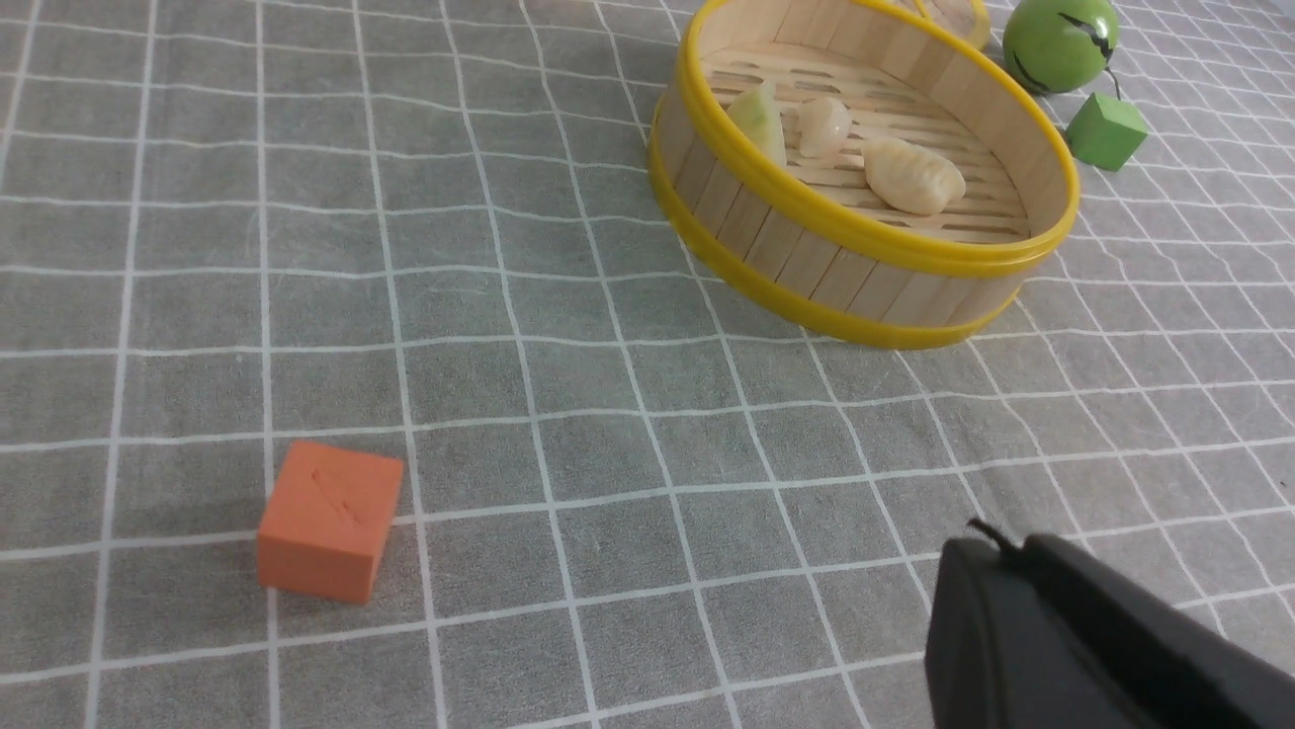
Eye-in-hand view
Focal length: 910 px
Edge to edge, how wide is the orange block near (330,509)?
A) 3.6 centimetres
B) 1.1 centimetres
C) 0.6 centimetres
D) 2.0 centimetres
A) 3.6 centimetres
